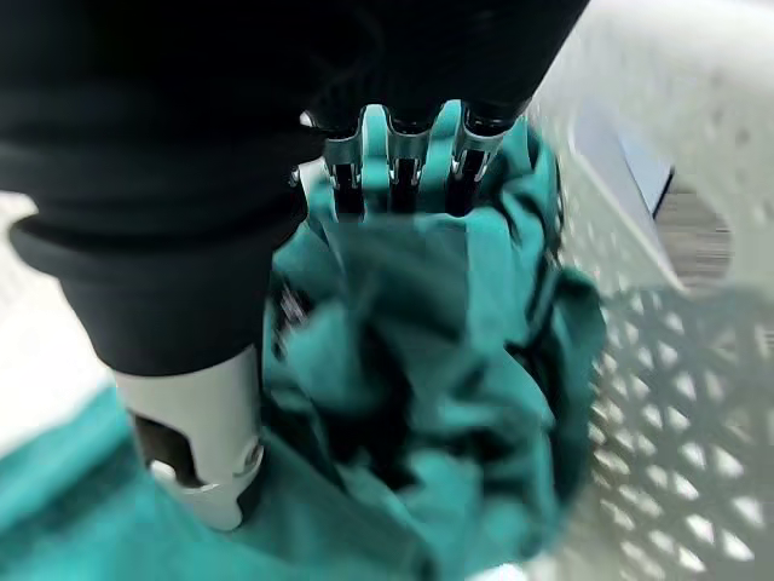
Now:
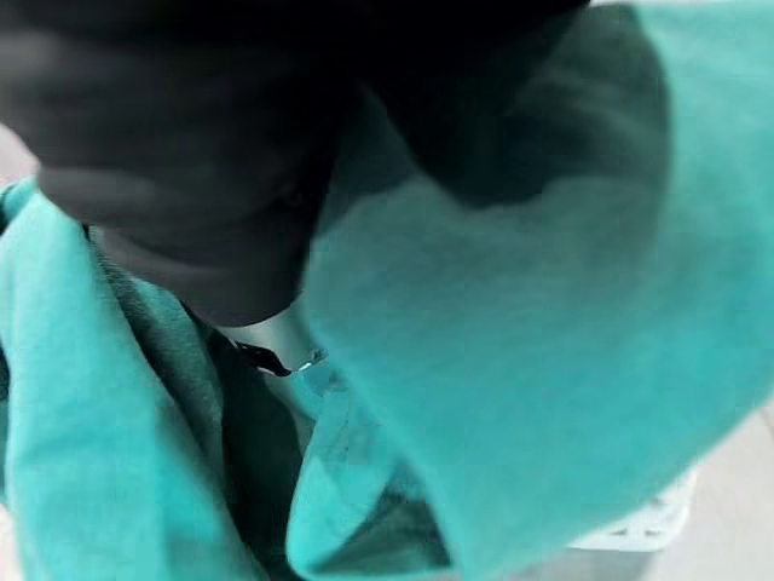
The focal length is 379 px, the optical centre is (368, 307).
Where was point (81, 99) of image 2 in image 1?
on the gripper
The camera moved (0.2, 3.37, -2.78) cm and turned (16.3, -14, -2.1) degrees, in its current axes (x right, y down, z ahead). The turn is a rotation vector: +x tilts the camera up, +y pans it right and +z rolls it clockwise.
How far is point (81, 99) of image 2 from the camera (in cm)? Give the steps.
In image 1: it moves with the camera, so can't triangulate
Estimated depth ~ 5.0 cm
